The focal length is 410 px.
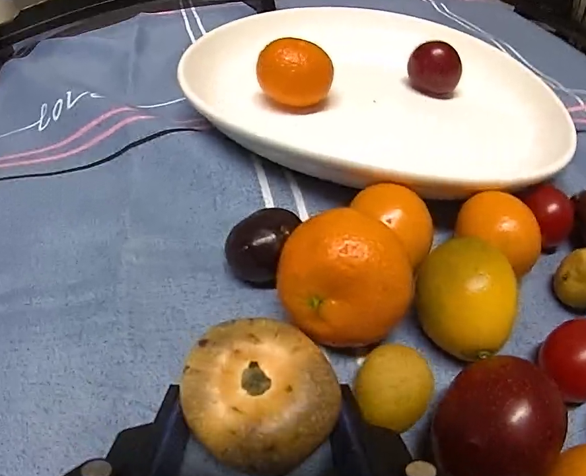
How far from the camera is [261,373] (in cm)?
10.0

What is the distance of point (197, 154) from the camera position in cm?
20.0

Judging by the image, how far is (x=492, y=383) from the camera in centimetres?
9.5

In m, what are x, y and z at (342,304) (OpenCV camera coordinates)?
(0.015, 0.019, 0.117)

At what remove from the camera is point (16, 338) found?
0.13m

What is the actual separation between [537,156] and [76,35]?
504mm

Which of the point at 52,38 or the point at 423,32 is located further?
the point at 52,38

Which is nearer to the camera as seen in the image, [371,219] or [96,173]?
[371,219]

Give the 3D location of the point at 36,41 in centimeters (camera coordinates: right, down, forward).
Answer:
(-32.4, -27.4, 41.1)

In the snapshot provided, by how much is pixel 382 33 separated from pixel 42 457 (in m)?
0.37

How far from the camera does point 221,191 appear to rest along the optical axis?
0.19m

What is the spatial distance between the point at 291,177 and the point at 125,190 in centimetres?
8.3

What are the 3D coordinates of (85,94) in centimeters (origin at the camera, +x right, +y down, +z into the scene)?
(-14.0, -10.5, 24.5)

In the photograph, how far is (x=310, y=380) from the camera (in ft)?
0.33

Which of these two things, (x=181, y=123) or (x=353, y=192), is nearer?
(x=353, y=192)

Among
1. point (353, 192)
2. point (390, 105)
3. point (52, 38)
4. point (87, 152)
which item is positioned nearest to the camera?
point (353, 192)

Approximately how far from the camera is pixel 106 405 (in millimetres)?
116

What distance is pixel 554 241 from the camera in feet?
0.54

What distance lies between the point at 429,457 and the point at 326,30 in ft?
1.05

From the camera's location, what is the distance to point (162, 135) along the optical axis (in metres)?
0.21

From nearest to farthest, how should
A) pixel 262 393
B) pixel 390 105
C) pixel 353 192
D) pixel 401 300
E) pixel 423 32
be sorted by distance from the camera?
pixel 262 393 → pixel 401 300 → pixel 353 192 → pixel 390 105 → pixel 423 32

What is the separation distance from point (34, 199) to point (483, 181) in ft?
0.72

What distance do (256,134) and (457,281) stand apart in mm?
99
